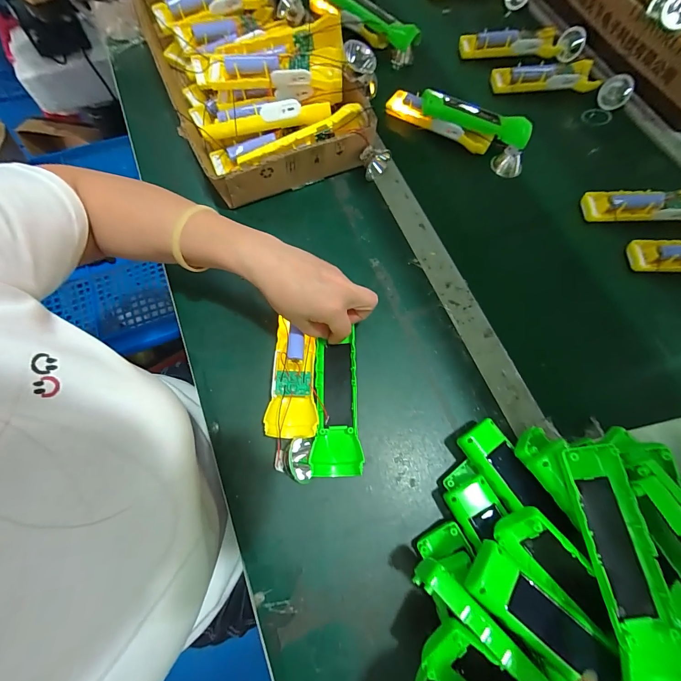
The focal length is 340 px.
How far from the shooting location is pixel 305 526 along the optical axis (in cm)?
32.5

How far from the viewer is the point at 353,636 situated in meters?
0.29

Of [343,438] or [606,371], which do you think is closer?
[343,438]

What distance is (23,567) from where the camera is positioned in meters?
0.16

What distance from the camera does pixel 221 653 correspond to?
87.8 centimetres

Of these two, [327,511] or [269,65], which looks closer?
[327,511]

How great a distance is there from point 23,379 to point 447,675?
0.34 m

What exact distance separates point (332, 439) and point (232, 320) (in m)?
0.18

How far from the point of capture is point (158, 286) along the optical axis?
64.3 cm

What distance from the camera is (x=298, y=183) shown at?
0.45 meters

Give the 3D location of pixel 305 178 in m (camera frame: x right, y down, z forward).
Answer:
(-0.047, -0.214, 0.445)

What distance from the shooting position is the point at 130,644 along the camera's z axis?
0.599 feet

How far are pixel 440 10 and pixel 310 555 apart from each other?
3.095 feet

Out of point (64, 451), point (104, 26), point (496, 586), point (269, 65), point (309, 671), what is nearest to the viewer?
point (64, 451)

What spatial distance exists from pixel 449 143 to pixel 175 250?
1.432 ft

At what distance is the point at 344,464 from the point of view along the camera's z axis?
13.32 inches

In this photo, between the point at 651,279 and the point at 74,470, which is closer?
the point at 74,470

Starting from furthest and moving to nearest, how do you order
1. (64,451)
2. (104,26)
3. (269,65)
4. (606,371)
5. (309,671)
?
(104,26) → (606,371) → (269,65) → (309,671) → (64,451)

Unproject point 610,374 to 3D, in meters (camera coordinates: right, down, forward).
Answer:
(0.376, 0.047, 0.470)

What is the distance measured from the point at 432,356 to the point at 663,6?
650 millimetres

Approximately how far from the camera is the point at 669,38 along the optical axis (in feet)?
1.62

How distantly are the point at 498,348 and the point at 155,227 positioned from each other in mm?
380

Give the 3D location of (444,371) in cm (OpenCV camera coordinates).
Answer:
(11.6, 3.5, 37.9)
